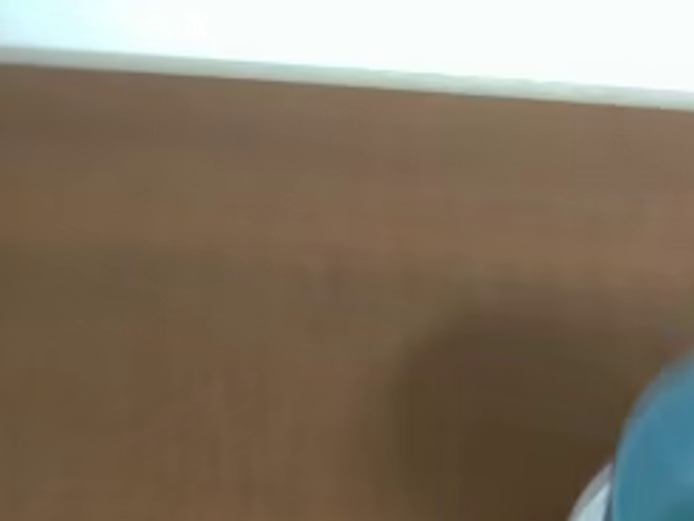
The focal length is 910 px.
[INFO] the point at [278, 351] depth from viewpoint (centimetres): 46.2
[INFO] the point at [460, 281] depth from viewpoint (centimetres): 49.8
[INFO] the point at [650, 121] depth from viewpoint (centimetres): 58.3
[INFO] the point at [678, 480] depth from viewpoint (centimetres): 37.6
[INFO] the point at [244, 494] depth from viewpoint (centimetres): 41.3
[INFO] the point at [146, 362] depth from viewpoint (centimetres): 45.3
